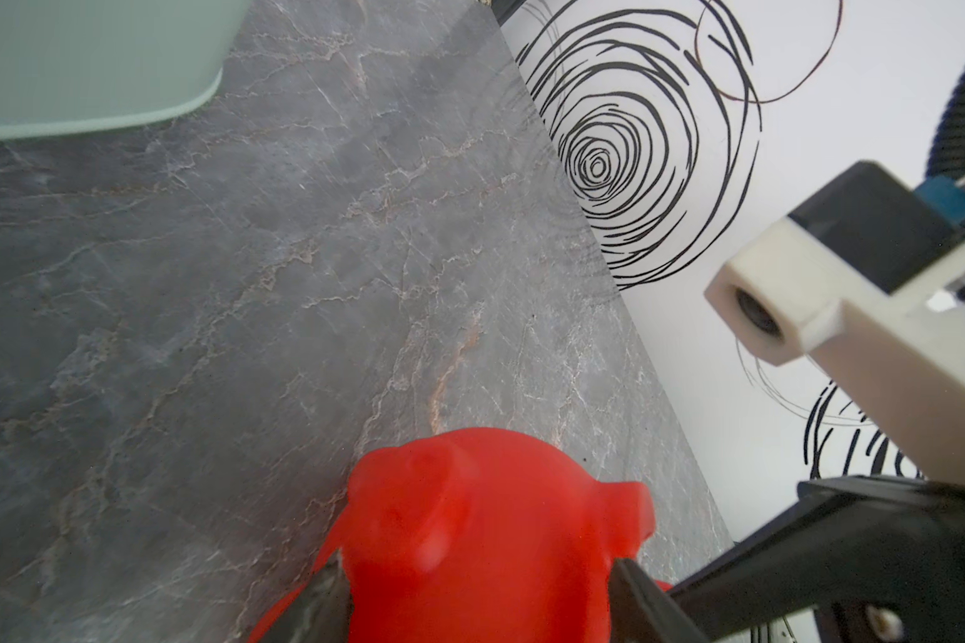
How far forward, along the gripper's axis, is the glossy red plastic piggy bank from the tips of the jaws, in cm? Leave out the unit.
1.0
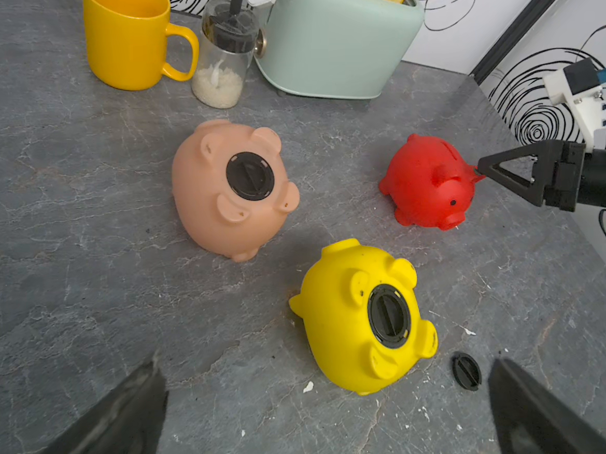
How far forward, along the gripper's axis, is the red pig from the tips of the jaws, in cm? Leave out the unit.
32.2
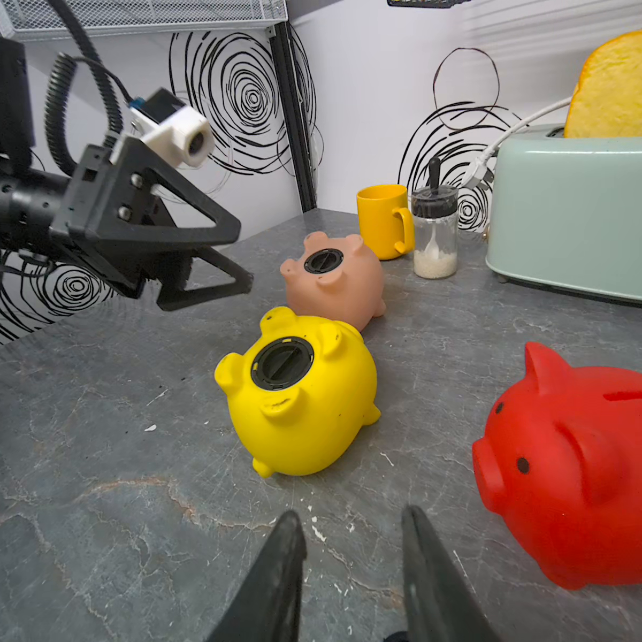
How far forward, along the gripper's axis, is the red piggy bank at (609,475) from the tips of the jaws, in cm? Leave out the unit.
4.4
